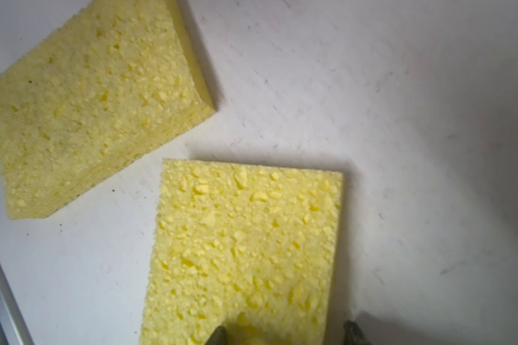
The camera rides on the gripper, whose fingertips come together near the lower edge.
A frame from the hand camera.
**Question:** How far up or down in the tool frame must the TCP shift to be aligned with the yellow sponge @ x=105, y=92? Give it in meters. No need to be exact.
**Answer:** up by 0.08

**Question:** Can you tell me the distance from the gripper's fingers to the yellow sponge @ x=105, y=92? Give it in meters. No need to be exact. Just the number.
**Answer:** 0.13

